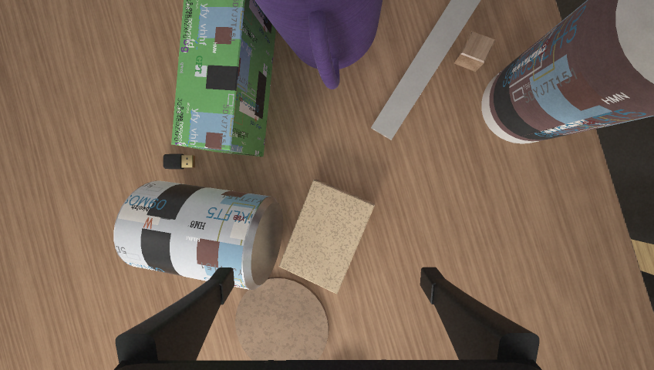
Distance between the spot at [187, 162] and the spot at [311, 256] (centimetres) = 15.1
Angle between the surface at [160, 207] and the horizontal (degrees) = 35
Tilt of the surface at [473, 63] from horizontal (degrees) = 89
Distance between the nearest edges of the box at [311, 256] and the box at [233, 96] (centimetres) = 5.6
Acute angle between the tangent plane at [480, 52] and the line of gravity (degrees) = 90
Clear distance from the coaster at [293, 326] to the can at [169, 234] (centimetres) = 1.7
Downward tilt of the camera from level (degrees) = 81
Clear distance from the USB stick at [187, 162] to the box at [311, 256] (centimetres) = 11.7
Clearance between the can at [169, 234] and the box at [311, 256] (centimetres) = 0.4
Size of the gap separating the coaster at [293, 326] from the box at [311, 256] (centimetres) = 1.3
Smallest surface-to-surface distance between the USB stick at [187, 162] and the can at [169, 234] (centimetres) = 2.1
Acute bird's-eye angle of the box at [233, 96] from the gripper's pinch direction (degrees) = 84
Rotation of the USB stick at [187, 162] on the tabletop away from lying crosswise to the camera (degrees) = 1
